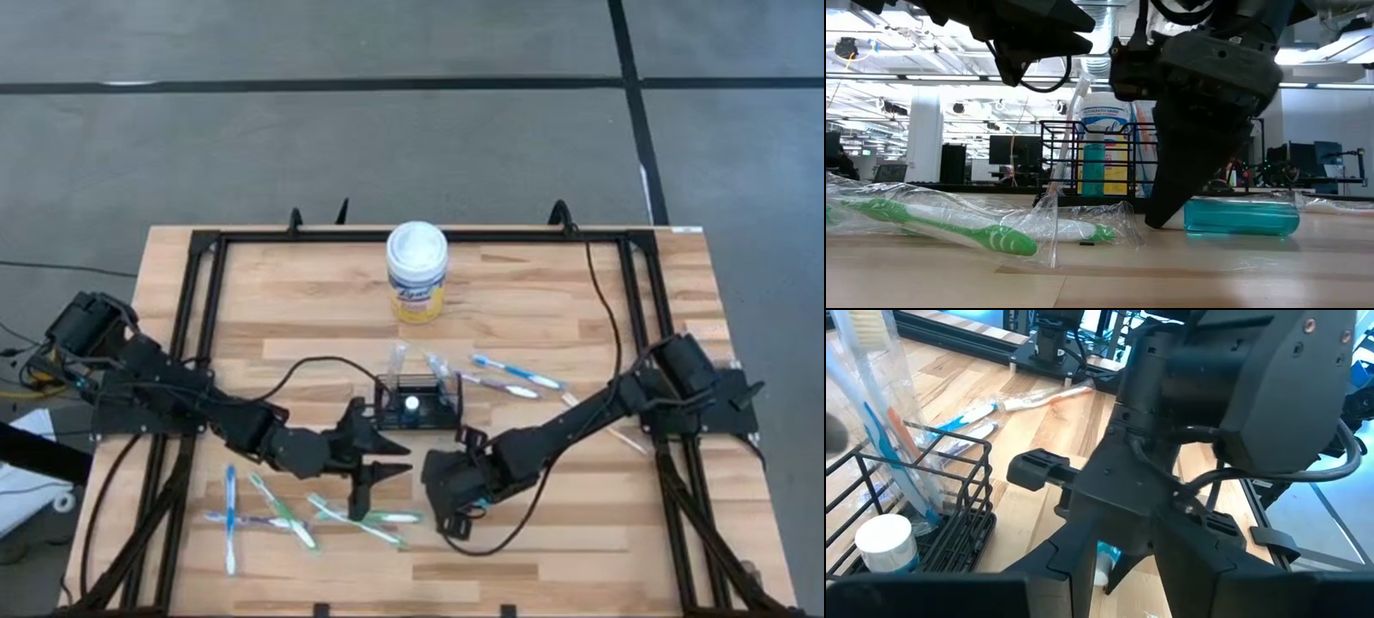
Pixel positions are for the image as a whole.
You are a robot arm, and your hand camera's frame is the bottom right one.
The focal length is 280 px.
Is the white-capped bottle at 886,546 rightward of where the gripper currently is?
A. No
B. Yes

A

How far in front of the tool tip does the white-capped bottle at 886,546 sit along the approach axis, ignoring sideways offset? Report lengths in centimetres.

1.7cm

